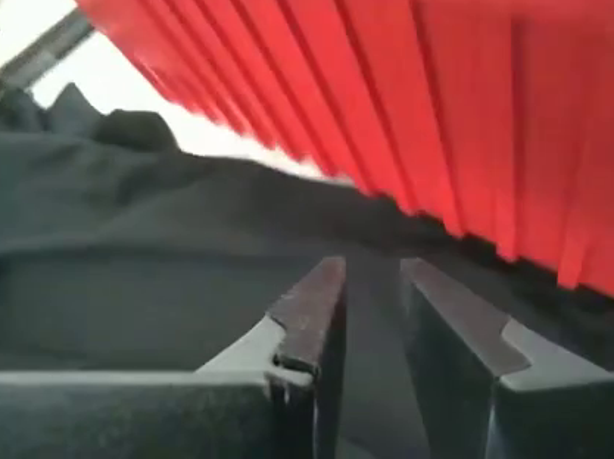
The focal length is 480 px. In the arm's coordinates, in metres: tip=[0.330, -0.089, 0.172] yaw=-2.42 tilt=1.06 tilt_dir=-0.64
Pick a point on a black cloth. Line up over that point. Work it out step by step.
Black cloth: pixel (81, 250)
Spot straight below the gripper: (462, 431)
Offset right in the picture ≈ -0.267 m
Offset up in the picture ≈ 0.143 m
Picture right, in the arm's axes = (cos(yaw), sin(yaw)) = (cos(-2.42), sin(-2.42)) = (-0.751, -0.661)
Picture up, in the arm's axes = (-sin(yaw), cos(yaw)) = (0.661, -0.751)
Move = offset right × picture right + offset up × picture up = -0.267 × (-0.751, -0.661) + 0.143 × (0.661, -0.751) = (0.295, 0.069) m
Goal = tip + move = (0.330, -0.089) + (0.295, 0.069) = (0.625, -0.020) m
Length of the move = √(0.295² + 0.069²) = 0.303 m
Lined up already (within 0.02 m)? 0.303 ≥ 0.02, so no
